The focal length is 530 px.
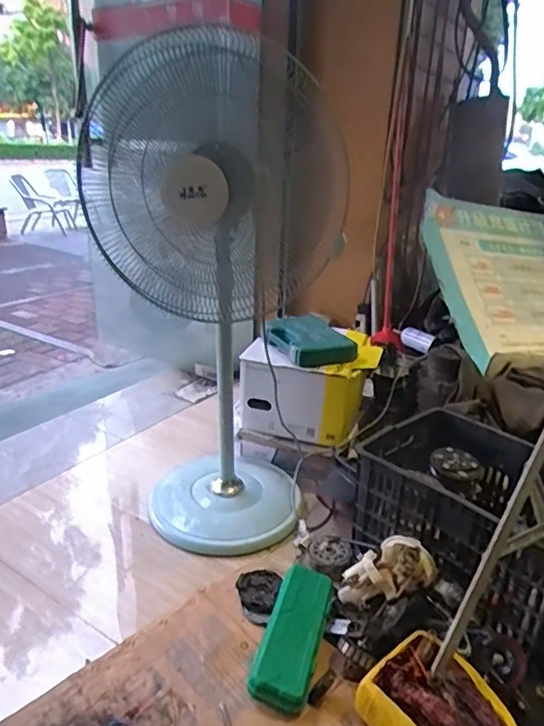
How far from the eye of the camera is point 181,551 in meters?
1.249

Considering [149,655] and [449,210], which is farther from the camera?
[449,210]

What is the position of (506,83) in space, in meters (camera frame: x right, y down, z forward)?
(0.901, -1.073, 2.039)

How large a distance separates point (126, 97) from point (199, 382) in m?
1.300

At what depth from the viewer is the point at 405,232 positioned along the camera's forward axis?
6.135 ft

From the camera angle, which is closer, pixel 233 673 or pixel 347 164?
pixel 233 673

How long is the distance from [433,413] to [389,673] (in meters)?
0.647

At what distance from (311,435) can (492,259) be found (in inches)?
35.78

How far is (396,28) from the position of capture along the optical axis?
1.638 meters

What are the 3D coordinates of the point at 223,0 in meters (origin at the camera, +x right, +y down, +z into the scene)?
(-0.152, -1.132, 1.656)

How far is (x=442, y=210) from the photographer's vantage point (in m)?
1.790

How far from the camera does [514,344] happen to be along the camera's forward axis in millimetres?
1617

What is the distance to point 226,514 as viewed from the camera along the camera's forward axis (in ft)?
4.375

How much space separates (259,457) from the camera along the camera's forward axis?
1544 mm

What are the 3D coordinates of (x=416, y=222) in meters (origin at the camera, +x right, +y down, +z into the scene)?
(0.498, -0.485, 1.832)

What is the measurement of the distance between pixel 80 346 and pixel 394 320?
1592mm

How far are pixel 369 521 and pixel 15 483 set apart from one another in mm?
927

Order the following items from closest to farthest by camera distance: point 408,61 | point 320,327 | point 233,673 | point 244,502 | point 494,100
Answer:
point 233,673
point 244,502
point 320,327
point 408,61
point 494,100

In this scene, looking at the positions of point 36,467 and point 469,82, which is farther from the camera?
point 469,82

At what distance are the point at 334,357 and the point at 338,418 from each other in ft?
0.537

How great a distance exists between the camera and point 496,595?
3.280 feet

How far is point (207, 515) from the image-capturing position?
1330 millimetres

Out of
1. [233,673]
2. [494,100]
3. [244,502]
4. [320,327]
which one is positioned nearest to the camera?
[233,673]
